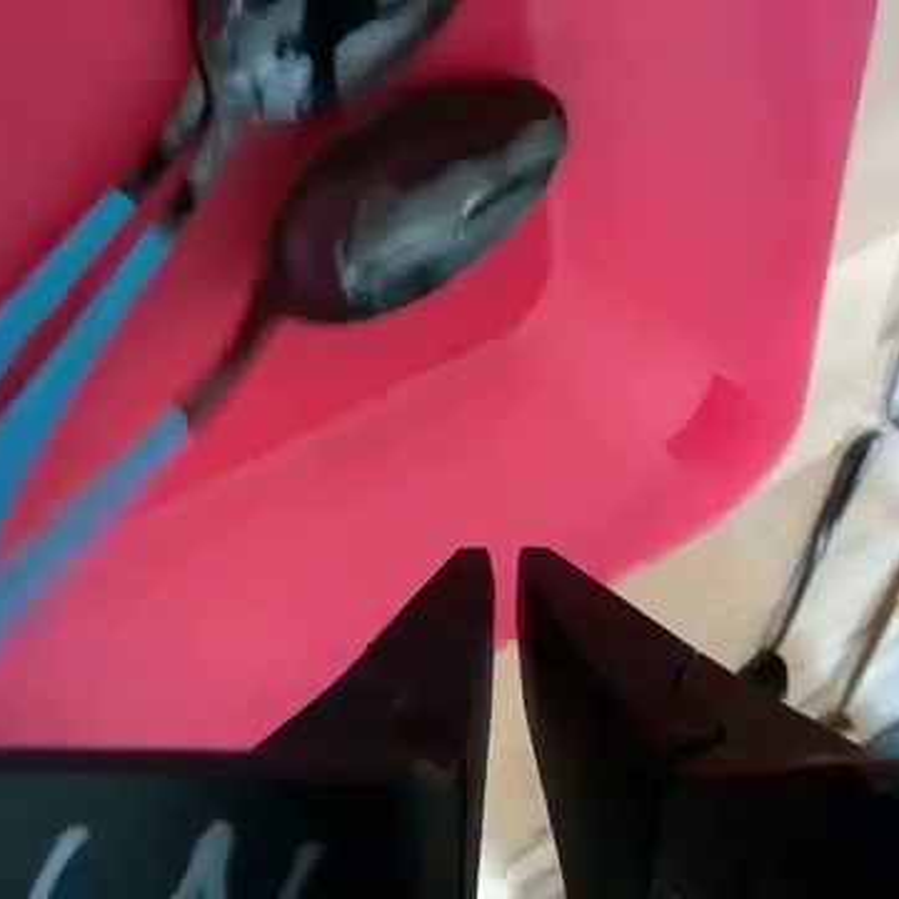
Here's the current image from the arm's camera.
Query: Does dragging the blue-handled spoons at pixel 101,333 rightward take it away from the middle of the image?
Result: No
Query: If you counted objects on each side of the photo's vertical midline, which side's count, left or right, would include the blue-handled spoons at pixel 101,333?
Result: Left
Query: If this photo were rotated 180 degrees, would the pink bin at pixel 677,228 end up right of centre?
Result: No
